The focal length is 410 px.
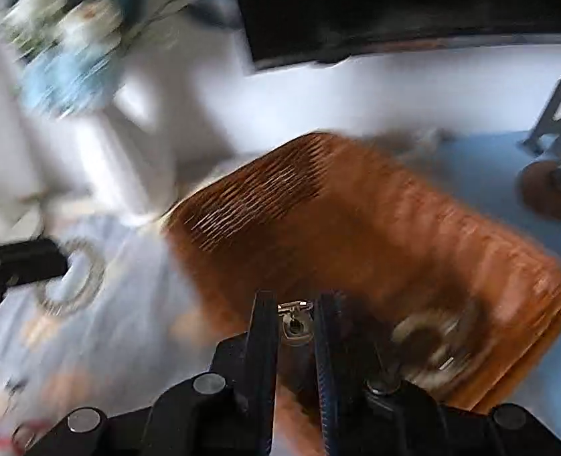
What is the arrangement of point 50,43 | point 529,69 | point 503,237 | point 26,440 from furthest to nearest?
point 529,69, point 50,43, point 26,440, point 503,237

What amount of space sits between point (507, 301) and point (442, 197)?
0.094 metres

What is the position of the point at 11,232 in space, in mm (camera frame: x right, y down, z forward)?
(-383, 13, 499)

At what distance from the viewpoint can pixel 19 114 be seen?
0.478 metres

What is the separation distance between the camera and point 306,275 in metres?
0.340

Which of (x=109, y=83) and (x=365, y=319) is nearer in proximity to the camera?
(x=365, y=319)

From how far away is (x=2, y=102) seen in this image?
1.521 feet

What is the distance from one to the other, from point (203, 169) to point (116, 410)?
0.300 meters

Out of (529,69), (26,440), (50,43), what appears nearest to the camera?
(26,440)

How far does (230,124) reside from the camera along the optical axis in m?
0.470

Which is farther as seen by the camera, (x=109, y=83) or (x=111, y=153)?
(x=111, y=153)

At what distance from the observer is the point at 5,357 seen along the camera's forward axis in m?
0.358

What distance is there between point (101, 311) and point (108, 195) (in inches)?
4.99

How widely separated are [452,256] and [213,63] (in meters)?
0.309

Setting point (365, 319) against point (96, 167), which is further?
point (96, 167)

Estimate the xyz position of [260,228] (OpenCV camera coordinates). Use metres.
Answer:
(-0.019, 0.001, 0.390)

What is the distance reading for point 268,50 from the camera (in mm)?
302

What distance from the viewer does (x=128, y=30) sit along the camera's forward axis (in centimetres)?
32.5

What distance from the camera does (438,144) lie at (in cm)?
42.8

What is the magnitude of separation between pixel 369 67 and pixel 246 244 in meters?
0.223

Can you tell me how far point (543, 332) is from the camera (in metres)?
0.195

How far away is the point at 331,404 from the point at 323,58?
27.7 cm

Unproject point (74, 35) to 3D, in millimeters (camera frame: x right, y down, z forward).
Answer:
(-175, -157, 287)
